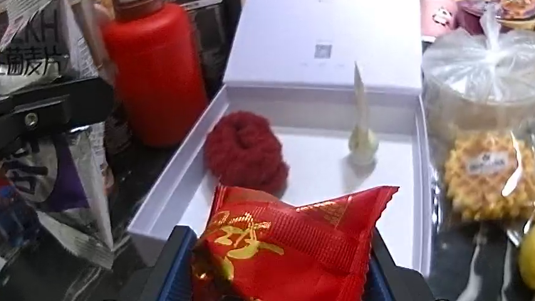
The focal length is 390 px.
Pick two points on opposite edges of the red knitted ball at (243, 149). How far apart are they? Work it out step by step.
Real size ≈ 8.2 cm
Endpoints: (205, 140), (285, 160)
Size in pixels = √((285 − 205)² + (160 − 140)²) = 82 px
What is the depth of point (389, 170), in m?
0.376
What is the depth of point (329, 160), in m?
0.398
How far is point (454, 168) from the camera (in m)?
0.322
